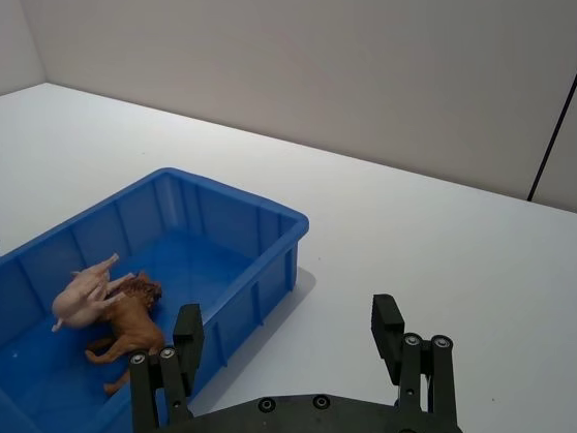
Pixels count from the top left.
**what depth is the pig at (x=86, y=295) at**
30.5 centimeters

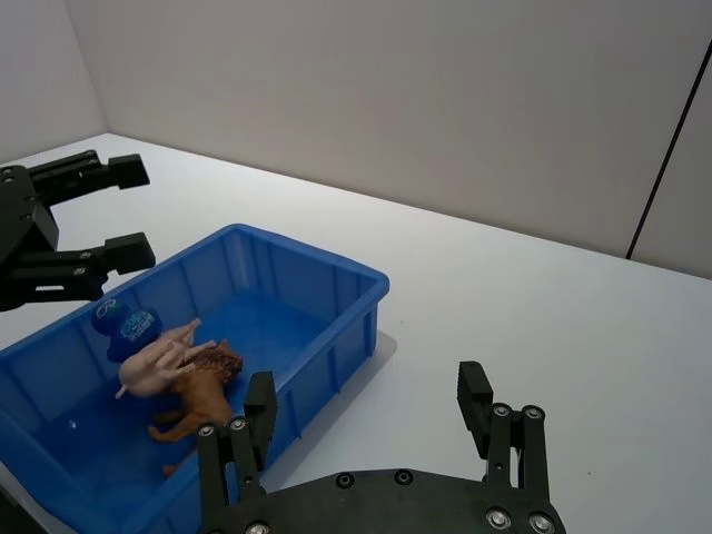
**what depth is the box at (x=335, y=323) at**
30.6 centimeters

